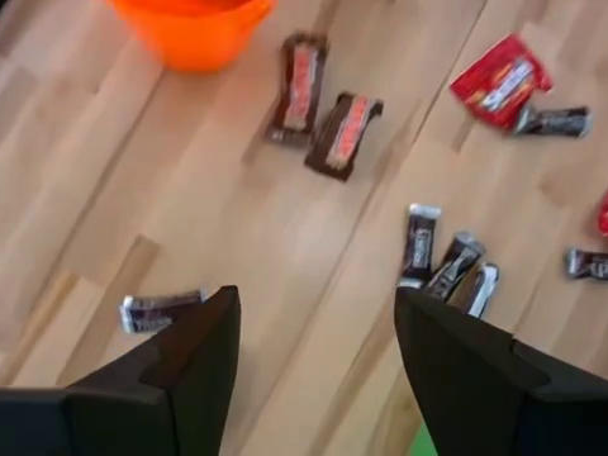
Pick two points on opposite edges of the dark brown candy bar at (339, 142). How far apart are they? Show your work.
Actual span ≈ 7.4 cm
Opposite edges: (324, 173), (363, 97)
Span in pixels = √((363 - 324)² + (173 - 97)²) = 85 px
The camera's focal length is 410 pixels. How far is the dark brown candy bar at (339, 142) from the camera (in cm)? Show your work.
Distance from the camera = focal length · actual span / span in pixels = 410 · 7.4 / 85 = 35.7 cm
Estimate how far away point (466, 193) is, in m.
0.387
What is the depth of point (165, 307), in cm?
33.9
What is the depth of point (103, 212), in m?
0.342
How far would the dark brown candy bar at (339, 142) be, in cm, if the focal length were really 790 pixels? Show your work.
Distance from the camera = focal length · actual span / span in pixels = 790 · 7.4 / 85 = 68.8 cm
